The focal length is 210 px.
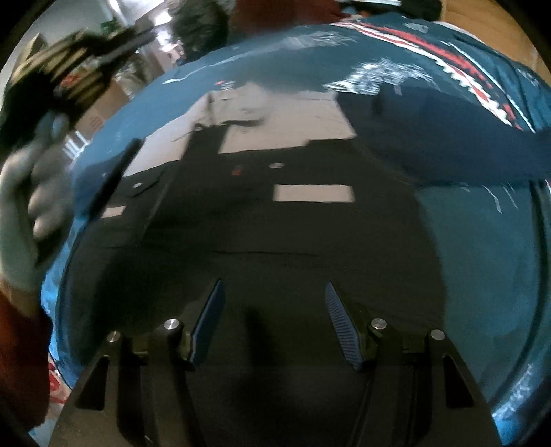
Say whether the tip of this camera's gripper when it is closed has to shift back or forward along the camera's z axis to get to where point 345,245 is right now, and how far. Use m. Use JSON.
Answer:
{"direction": "forward", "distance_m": 0.039}

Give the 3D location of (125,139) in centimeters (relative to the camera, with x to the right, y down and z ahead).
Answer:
(-39.9, -24.3, 44.3)

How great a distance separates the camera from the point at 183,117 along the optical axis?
381 millimetres

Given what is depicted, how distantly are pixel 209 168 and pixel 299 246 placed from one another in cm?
16.9

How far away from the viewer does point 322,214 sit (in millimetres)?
190

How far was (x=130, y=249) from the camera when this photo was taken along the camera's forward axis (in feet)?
0.749

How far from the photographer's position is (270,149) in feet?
0.843

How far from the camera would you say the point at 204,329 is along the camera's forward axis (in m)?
0.077

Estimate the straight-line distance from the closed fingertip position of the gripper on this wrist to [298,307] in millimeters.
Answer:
36

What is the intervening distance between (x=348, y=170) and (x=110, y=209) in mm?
378

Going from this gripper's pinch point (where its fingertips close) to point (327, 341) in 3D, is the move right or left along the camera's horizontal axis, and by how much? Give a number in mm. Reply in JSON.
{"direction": "right", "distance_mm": 39}

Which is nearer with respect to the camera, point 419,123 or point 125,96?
point 419,123

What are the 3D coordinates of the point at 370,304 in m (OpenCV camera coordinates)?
(0.072, 0.055, 0.135)

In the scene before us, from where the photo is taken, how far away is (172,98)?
0.480 meters

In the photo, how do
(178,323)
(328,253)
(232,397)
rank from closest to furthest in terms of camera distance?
(178,323) < (232,397) < (328,253)

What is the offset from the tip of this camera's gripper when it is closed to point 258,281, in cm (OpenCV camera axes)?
(-1.2, 0.7, 4.1)

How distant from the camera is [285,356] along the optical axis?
0.429 feet

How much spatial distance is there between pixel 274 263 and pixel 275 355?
0.075 metres

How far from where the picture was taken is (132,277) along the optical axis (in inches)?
7.99

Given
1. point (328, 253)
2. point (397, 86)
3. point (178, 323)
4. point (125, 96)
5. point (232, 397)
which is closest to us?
point (178, 323)

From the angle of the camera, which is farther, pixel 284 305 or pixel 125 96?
pixel 125 96

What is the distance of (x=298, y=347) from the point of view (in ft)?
0.435

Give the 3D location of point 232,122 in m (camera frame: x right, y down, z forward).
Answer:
(-0.063, -0.172, 0.313)

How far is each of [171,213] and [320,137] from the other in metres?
0.209

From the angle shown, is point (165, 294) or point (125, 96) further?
point (125, 96)

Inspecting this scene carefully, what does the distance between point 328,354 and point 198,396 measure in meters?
0.109

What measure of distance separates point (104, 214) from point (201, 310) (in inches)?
13.72
